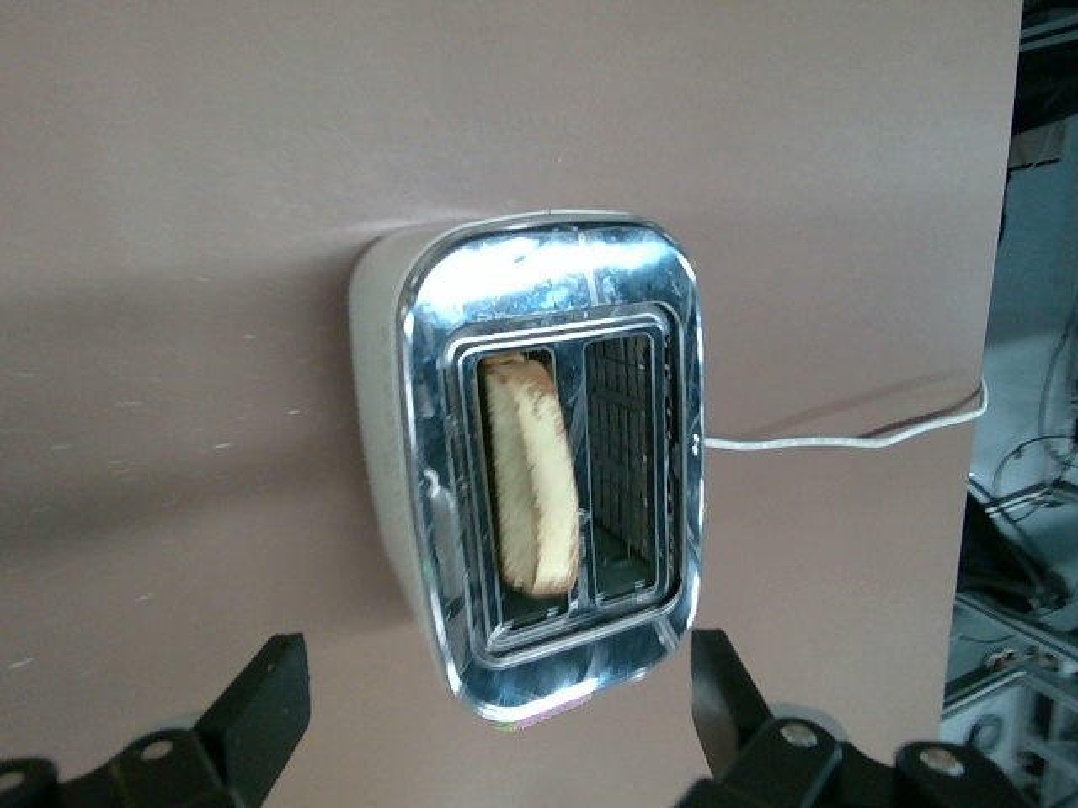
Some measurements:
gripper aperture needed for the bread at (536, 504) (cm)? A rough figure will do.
Roughly 4 cm.

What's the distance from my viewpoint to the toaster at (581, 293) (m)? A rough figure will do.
0.29 m, roughly.

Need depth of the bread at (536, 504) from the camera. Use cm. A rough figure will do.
Approximately 28 cm.

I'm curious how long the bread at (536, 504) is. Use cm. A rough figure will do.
Around 11 cm, longest side.

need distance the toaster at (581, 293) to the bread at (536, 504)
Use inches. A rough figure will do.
4 in or so.

